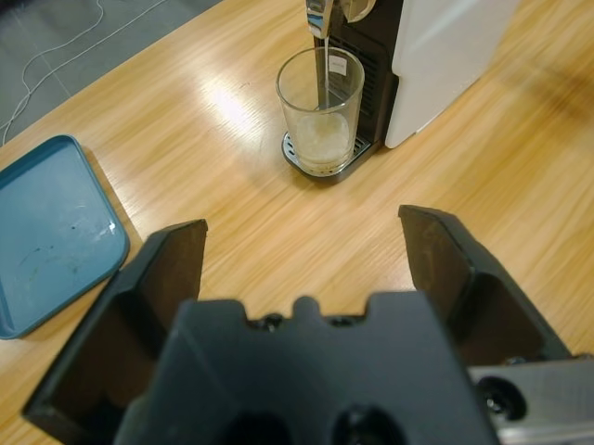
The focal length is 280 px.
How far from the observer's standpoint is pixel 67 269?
30.3 centimetres

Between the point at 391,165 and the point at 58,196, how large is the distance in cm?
40.9

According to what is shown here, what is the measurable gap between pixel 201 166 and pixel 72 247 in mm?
172

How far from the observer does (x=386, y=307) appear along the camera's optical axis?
56 millimetres

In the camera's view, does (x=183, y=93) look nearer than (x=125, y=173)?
No

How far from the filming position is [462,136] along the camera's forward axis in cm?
31.7

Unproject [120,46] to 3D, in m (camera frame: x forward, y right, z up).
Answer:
(1.790, -1.212, 1.283)

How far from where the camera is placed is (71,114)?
398mm

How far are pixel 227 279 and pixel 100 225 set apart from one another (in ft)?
0.563

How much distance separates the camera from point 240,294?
27.5cm

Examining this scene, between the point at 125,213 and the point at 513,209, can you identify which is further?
the point at 125,213

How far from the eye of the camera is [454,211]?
0.933 ft

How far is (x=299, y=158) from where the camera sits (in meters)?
0.288

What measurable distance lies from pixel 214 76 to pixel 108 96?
16.3cm

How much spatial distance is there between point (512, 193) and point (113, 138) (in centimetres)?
49.1

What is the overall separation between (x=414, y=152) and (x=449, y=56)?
0.312ft

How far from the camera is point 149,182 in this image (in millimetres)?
339

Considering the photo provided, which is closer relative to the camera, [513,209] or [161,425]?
[161,425]

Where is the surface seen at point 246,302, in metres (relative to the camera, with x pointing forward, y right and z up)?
(0.272, -0.056, -0.061)

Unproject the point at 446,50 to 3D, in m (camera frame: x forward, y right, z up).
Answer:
(0.238, 0.125, 0.166)

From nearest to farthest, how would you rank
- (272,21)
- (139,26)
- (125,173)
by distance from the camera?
(125,173) < (272,21) < (139,26)

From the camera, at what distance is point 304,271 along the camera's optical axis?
0.278 metres

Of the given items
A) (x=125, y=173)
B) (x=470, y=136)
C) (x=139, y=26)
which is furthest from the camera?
(x=139, y=26)
